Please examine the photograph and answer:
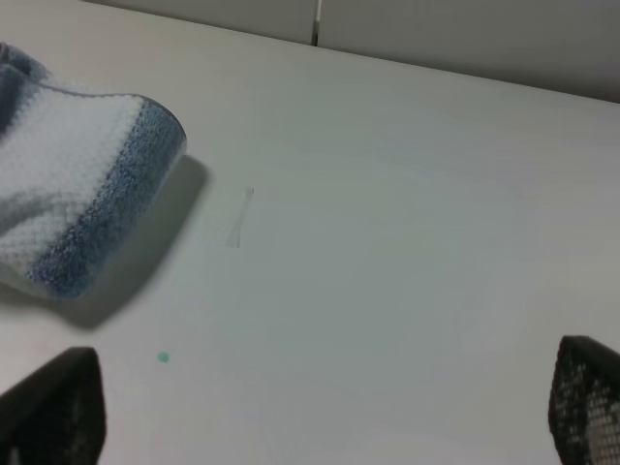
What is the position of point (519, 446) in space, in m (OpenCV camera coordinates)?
(0.136, 0.134, 0.378)

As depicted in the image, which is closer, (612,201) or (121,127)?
(121,127)

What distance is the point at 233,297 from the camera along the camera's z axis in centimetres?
43.2

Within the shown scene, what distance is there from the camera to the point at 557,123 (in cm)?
60.5

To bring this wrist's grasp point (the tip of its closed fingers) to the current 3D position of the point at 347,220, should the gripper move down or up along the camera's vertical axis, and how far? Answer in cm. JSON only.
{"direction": "up", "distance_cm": 4.5}

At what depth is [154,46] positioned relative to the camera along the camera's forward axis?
63.4cm

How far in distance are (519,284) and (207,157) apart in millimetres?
288

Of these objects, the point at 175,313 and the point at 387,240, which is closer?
the point at 175,313

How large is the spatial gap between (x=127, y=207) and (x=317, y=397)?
0.623 ft

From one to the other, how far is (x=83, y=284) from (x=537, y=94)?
50.1 cm

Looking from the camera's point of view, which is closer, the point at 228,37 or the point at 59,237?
the point at 59,237

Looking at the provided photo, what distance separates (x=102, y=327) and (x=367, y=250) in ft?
0.684

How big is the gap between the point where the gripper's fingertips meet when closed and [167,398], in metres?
0.285

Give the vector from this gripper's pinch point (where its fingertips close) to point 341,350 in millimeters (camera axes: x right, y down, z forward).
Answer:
(20, 49, 291)

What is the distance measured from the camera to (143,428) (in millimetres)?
365

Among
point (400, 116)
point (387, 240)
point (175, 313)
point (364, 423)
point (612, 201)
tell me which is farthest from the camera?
point (400, 116)

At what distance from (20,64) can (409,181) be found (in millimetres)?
338

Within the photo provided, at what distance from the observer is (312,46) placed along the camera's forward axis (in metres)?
0.661

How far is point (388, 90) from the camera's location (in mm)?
620

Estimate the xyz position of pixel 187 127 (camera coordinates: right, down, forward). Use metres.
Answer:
(-0.113, -0.104, 0.554)

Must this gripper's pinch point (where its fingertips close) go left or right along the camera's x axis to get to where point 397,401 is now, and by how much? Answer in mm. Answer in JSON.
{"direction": "right", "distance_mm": 56}

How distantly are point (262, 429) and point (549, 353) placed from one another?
0.214 m

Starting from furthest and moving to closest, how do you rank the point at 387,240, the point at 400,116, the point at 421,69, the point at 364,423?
the point at 421,69, the point at 400,116, the point at 387,240, the point at 364,423

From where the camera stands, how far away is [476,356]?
418mm

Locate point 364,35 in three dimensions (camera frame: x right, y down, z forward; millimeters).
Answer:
(64, -222, 646)

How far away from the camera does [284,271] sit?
0.452m

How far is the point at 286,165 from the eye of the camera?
0.531 metres
